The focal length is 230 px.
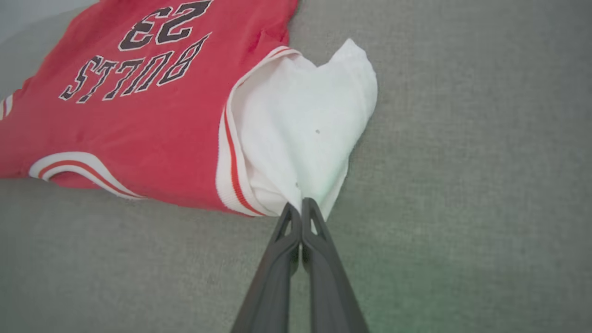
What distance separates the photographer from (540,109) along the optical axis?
155 millimetres

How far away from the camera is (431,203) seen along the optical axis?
0.475 feet

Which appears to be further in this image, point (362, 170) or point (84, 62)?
point (84, 62)

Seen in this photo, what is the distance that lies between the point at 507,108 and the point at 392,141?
0.285 feet

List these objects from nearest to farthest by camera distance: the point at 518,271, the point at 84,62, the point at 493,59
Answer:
the point at 518,271 → the point at 493,59 → the point at 84,62

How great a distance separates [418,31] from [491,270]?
194 millimetres

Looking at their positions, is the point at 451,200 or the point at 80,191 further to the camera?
the point at 80,191

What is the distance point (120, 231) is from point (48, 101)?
190 mm

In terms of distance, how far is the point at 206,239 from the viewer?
0.165 metres

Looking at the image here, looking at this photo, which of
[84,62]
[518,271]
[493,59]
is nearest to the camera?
[518,271]

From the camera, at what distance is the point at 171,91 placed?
0.195 meters

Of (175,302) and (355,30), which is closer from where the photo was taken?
(175,302)

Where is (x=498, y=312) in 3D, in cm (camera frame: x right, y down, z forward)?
(11.0, 7.9, 11.7)

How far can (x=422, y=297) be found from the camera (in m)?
0.128

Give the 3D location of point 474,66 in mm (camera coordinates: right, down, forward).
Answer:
(142, -78, 176)

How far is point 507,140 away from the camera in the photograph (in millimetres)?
152

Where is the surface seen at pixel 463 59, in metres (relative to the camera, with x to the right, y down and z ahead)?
(0.136, -0.086, 0.180)

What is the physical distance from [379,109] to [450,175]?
0.068 meters

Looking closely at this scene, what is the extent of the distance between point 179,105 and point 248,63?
6.4 cm

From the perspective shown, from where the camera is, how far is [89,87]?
0.235 meters

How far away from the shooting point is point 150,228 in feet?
0.587

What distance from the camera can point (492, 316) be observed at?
11.8cm

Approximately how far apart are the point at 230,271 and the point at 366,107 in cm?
14.2
